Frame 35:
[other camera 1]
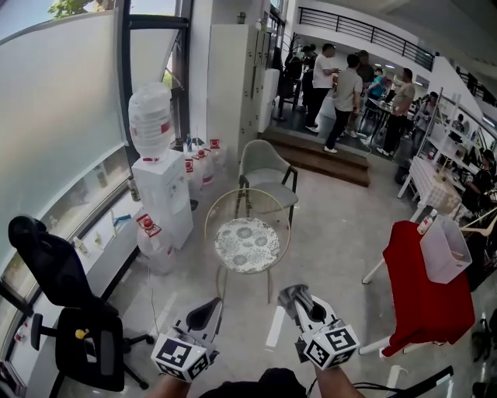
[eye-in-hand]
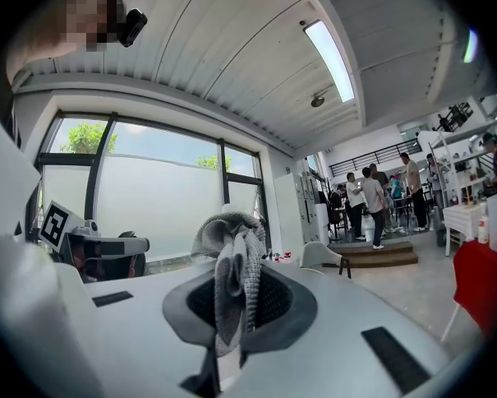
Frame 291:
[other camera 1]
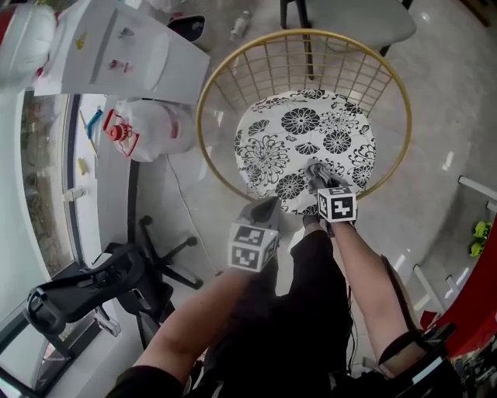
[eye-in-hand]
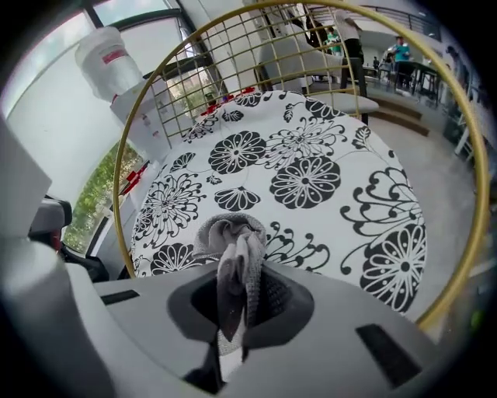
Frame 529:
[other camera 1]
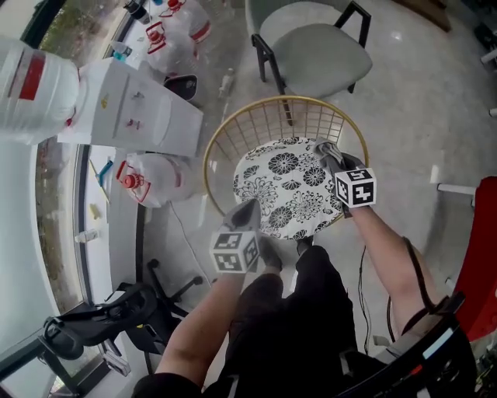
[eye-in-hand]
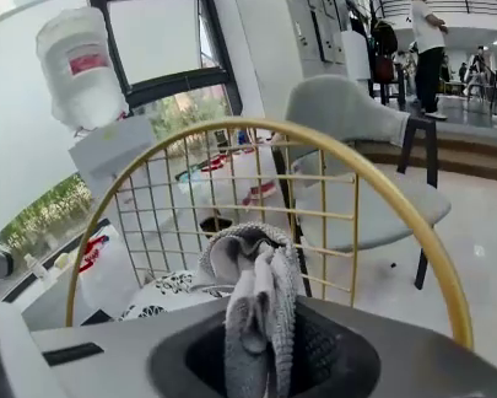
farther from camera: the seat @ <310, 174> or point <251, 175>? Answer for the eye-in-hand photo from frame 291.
I'd go with point <251, 175>.
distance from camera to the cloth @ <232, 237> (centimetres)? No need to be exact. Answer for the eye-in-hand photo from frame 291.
Its depth is about 11cm.
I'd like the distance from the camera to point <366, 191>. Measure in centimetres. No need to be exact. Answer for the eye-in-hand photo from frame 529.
The camera is 50cm from point <366, 191>.
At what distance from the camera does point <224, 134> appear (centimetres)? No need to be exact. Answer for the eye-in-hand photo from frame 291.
21cm or so.
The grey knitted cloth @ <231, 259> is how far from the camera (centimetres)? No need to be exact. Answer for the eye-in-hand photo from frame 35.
Somewhere near 8cm.
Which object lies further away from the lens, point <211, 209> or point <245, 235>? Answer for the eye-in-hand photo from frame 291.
Looks like point <211, 209>.
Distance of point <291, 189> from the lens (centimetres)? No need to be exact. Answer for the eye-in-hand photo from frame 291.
Estimated at 14cm.
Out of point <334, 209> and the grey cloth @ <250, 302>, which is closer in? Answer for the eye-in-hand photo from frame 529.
The grey cloth @ <250, 302>, by the look of it.
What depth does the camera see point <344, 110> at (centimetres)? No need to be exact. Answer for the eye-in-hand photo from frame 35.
172cm from the camera.
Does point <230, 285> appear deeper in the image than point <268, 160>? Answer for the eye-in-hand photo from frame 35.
Nope
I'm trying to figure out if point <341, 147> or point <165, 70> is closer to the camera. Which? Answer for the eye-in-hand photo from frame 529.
I'd say point <341, 147>.
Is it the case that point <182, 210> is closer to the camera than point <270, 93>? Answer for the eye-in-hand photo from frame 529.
Yep
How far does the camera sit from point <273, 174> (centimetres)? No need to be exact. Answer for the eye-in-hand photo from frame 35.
Estimated at 238cm.
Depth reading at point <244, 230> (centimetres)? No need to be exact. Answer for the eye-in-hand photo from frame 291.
Close to 12cm.
